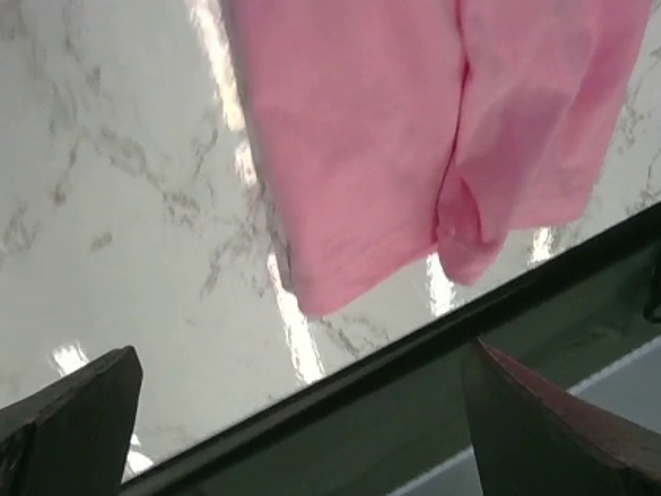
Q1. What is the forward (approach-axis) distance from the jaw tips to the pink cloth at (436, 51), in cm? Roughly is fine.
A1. 15

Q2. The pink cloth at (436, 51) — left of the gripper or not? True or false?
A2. false

